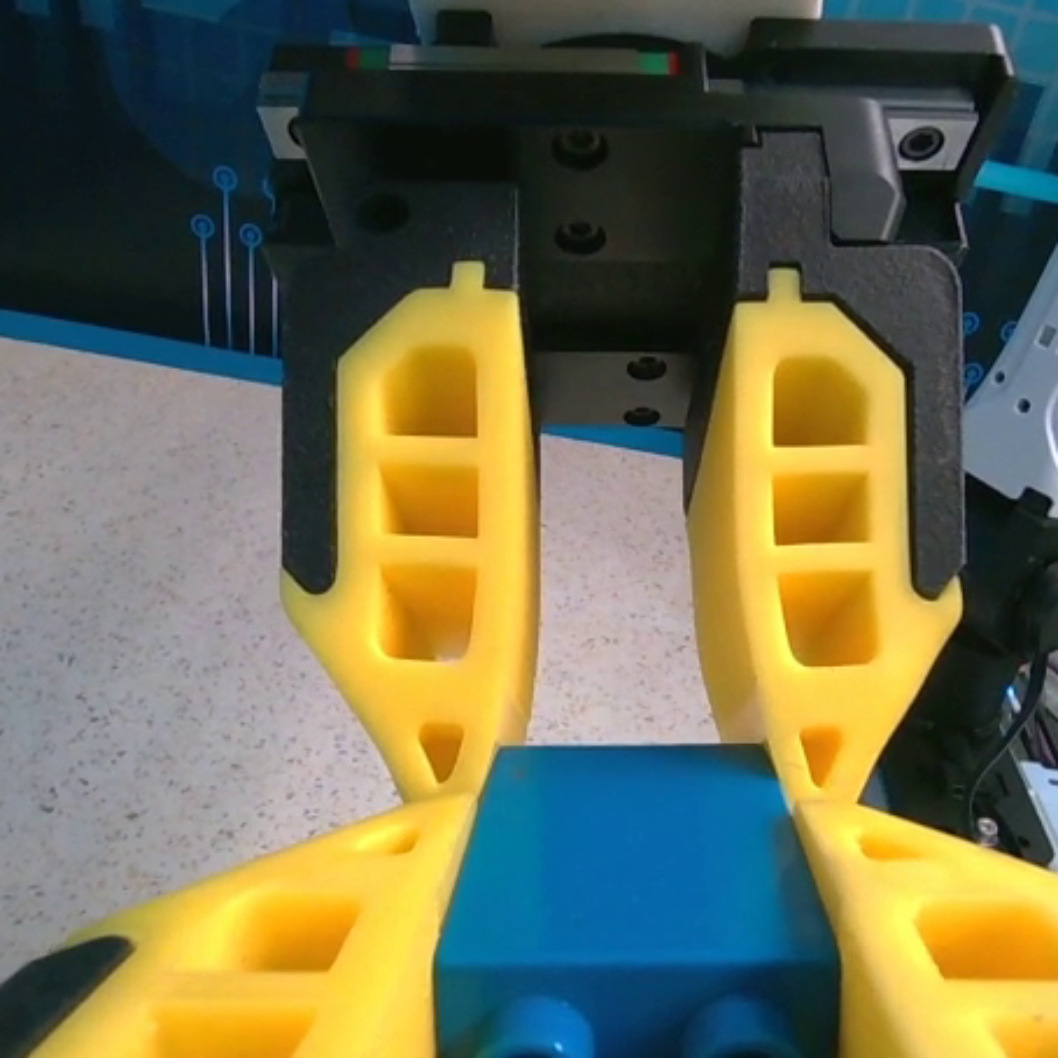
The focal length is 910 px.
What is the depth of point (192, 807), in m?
0.36
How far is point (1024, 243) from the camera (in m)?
0.65
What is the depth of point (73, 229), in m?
0.70
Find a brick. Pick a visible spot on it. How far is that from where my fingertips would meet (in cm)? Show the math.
Where the fingertips would meet: at (639, 849), depth ~ 9.3 cm
Brick: at (639, 891), depth ~ 7.5 cm
Ahead = object depth - fingertip depth = 7.5 - 9.3 = -1.8 cm
Right of the fingertips ~ 0.0 cm
Down from the fingertips ~ -0.3 cm
Straight-line distance = sqrt(ahead**2 + right**2 + down**2) = sqrt((-1.8)**2 + 0.0**2 + (-0.3)**2) = 1.8 cm
